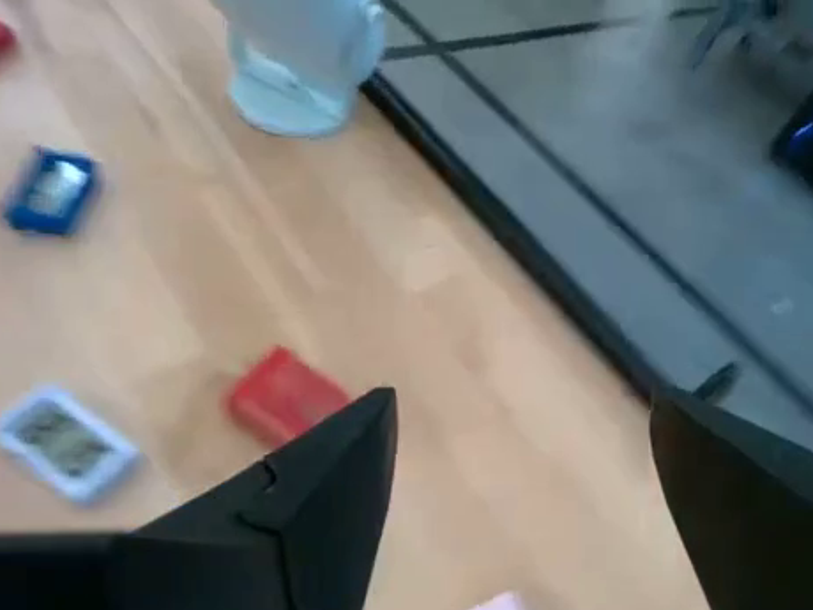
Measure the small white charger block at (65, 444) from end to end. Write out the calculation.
Physical span ≈ 6.5 cm
Endpoints: (16, 406), (113, 482)
Apparent span = sqrt((113 - 16)^2 + (482 - 406)^2) = 123 px
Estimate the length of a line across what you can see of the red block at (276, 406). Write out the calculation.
Physical span ≈ 4.8 cm
Endpoints: (251, 430), (315, 371)
Apparent span = sqrt((315 - 251)^2 + (430 - 371)^2) = 87 px
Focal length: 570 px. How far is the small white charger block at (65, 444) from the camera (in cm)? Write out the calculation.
Depth = focal length * physical span / apparent span = 570 * 6.5 / 123 = 30.1 cm
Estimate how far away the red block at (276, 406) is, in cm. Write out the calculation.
Depth = focal length * physical span / apparent span = 570 * 4.8 / 87 = 31.4 cm
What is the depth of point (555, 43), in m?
2.739
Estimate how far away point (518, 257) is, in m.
0.482
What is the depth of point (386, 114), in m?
0.541
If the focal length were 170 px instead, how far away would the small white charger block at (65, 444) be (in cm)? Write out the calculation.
Depth = focal length * physical span / apparent span = 170 * 6.5 / 123 = 9.0 cm
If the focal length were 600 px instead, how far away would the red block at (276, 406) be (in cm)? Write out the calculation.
Depth = focal length * physical span / apparent span = 600 * 4.8 / 87 = 33.1 cm
